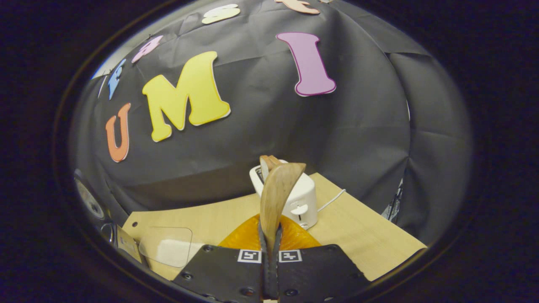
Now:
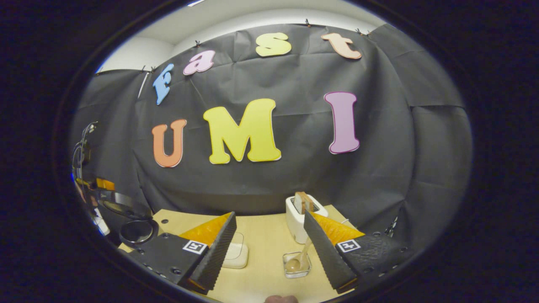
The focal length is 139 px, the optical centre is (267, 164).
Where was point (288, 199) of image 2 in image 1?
[252, 170]
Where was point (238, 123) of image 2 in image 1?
[175, 85]
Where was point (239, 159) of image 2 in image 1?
[181, 127]
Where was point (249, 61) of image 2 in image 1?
[193, 31]
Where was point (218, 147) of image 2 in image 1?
[157, 119]
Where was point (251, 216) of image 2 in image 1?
[218, 202]
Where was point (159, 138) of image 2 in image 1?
[111, 132]
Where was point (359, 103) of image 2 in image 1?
[323, 43]
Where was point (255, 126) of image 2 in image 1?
[194, 81]
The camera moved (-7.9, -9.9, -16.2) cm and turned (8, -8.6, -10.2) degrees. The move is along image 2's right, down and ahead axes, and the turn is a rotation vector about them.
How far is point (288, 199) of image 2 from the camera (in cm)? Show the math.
In image 1: (252, 170)
Lens distortion: too large to triangulate
Depth ≈ 59.2 cm
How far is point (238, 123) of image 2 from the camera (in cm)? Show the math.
In image 1: (175, 85)
Lens distortion: too large to triangulate
Depth ≈ 57.1 cm
